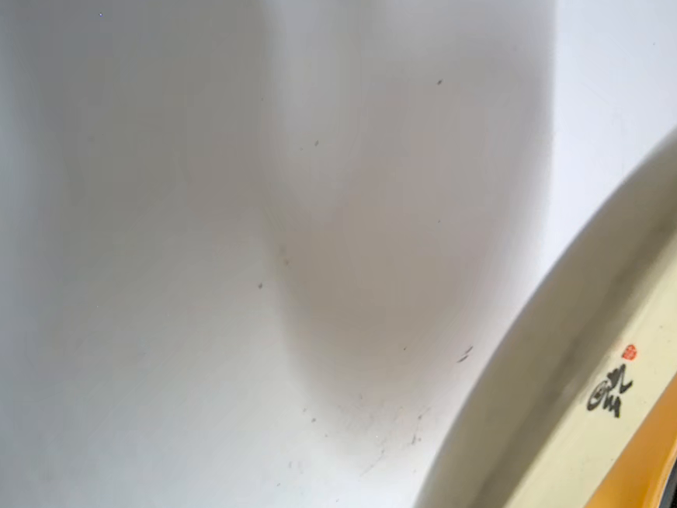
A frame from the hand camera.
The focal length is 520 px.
How far is the surface at x=151, y=288 away from the surface at x=340, y=379?
=> Just about 2.8 in.
What's farther from the viewpoint: the surface at x=74, y=39 or the surface at x=340, y=379?
=> The surface at x=340, y=379 is further away.
Please report the distance between the lens and the surface at x=55, y=31.
=> About 4.1 in.
I need to know which is nearer the camera, the surface at x=360, y=158 or the surface at x=86, y=410.
=> Looks like the surface at x=86, y=410.
Tell me the distance from the camera to the surface at x=162, y=275.
=> Somewhere near 4.8 in.
How far does the camera sit from the surface at x=151, y=288?
=> Estimated at 4.8 in.
Tell me the distance between the surface at x=55, y=31 and the surface at x=360, y=158.
=> It's about 3.3 in.
